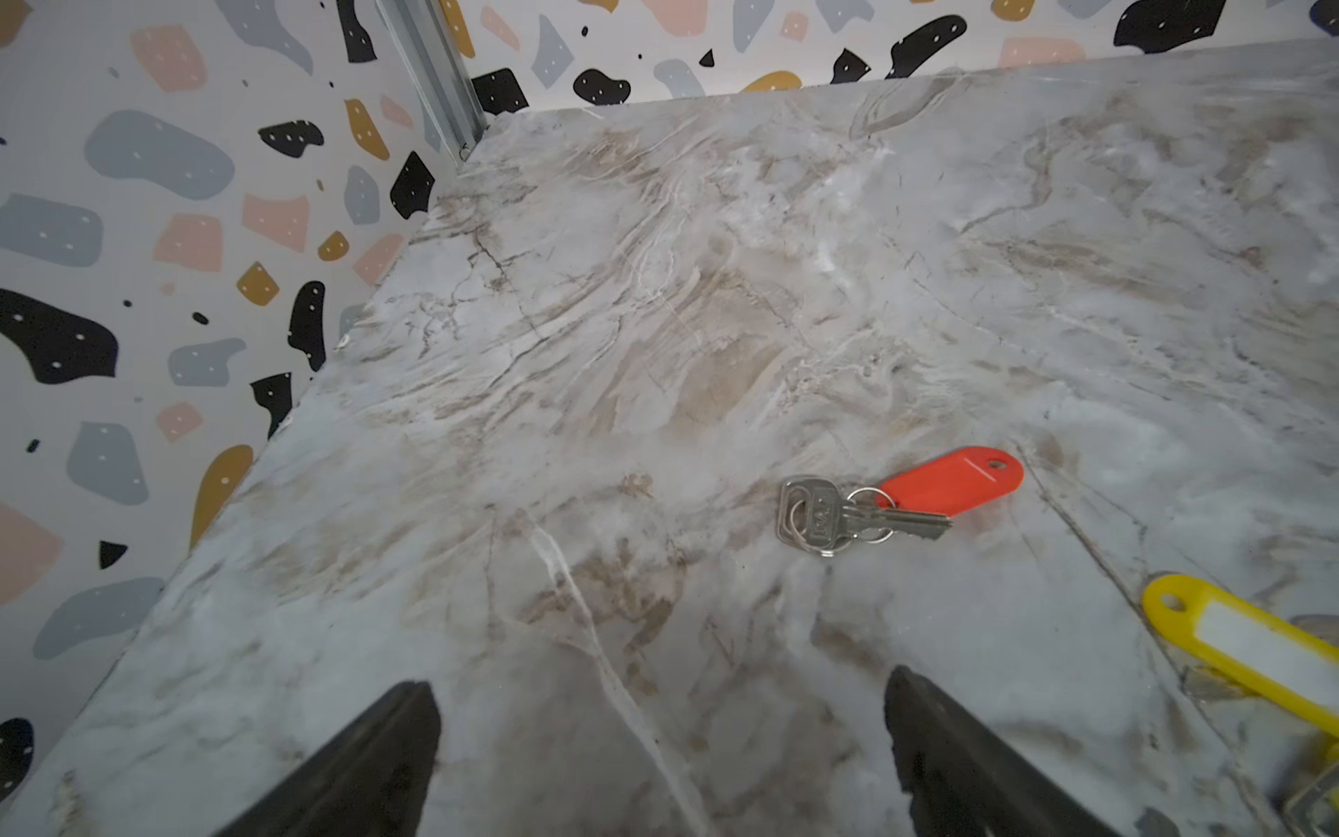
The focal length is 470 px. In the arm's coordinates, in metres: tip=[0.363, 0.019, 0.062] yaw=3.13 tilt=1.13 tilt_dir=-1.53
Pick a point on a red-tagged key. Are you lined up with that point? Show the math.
Red-tagged key: pixel (969, 478)
Where the gripper would land if it went straight down: (686, 739)
Error right in the picture ≈ 0.101 m
Error up in the picture ≈ 0.068 m
Picture right, in the arm's axes = (cos(yaw), sin(yaw)) = (cos(3.13), sin(3.13)) = (-1.000, 0.012)
Picture up, in the arm's axes = (-sin(yaw), cos(yaw)) = (-0.012, -1.000)
Move = error right · picture right + error up · picture up = 0.101 · (-1.000, 0.012) + 0.068 · (-0.012, -1.000) = (-0.102, -0.067) m
Target = tip + move = (0.363, 0.019) + (-0.102, -0.067) = (0.261, -0.048) m
Length of the move = √((-0.102)² + (-0.067)²) = 0.122 m
Lined up (within 0.02 m)? 0.122 ≥ 0.02, so no
